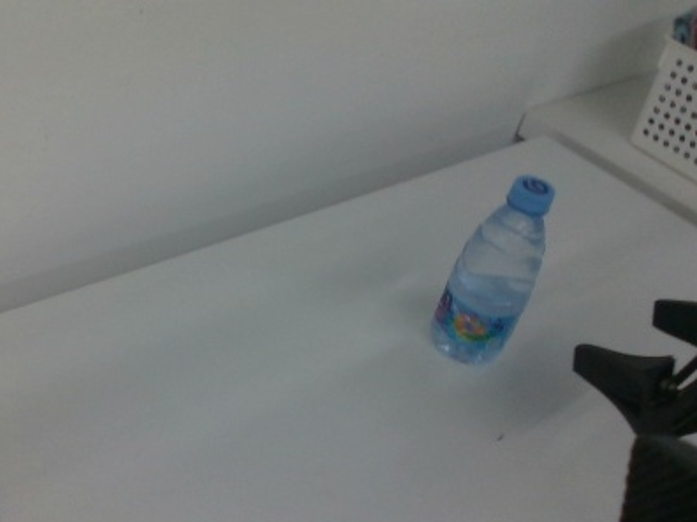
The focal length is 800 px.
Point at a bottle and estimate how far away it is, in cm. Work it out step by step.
Pixel: (490, 275)
Opposite edges: (462, 251), (534, 287)
Apparent span = √((534 − 462)² + (287 − 251)²) = 80 px
True span ≈ 6.2 cm
Distance = focal length × true span ÷ apparent span = 800 × 6.2 ÷ 80 = 62.0 cm
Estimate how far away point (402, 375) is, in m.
0.65
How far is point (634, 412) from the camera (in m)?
0.50
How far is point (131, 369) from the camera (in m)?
0.63
